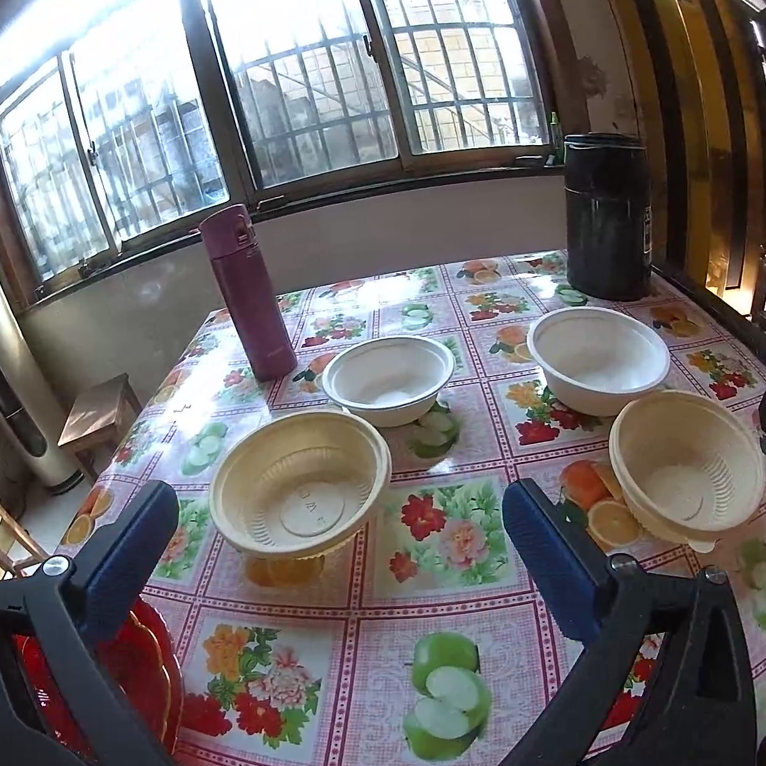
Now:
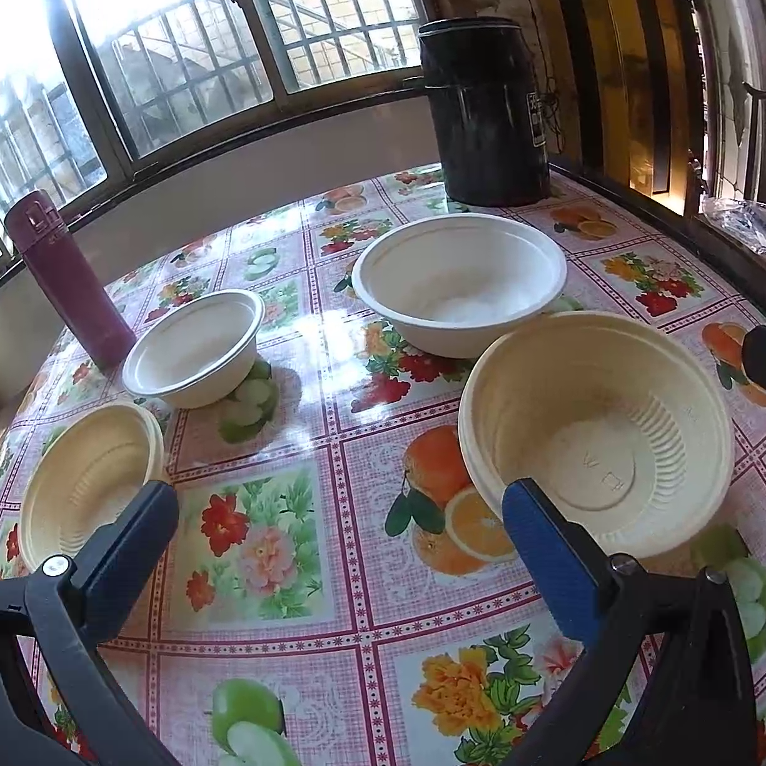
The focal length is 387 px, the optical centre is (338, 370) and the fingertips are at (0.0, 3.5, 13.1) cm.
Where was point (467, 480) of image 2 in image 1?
[605, 495]
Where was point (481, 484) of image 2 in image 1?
[634, 496]
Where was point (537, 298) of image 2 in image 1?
[648, 378]
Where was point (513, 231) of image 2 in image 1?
[631, 325]
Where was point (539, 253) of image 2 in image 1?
[649, 345]
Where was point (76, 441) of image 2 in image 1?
[272, 437]
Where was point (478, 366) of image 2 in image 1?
[618, 420]
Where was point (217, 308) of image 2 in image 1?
[401, 348]
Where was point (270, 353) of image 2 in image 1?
[445, 393]
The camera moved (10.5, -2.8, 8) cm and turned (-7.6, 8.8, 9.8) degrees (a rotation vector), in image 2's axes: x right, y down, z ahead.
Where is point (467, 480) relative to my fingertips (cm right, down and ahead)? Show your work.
In image 1: (605, 495)
Lens distortion: too large to triangulate
Depth by eye: about 19.3 cm
Right of the camera: about 6.9 cm
Down from the camera: about 5.9 cm
From the fingertips = (right, down, depth) - fingertips = (6.9, 5.9, 19.3) - (0.0, 3.5, 13.1) = (6.9, 2.4, 6.2) cm
Is that point where the fingertips would close? no
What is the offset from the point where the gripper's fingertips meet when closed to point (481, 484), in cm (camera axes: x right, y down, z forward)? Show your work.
In image 1: (634, 496)
Lens distortion: too large to triangulate
Depth by eye: about 14.2 cm
Right of the camera: about 5.7 cm
Down from the camera: about 4.6 cm
From the fingertips = (right, down, depth) - fingertips = (5.7, 4.6, 14.2) - (0.0, 3.5, 13.1) = (5.7, 1.1, 1.1) cm
Is that point where the fingertips would close? no
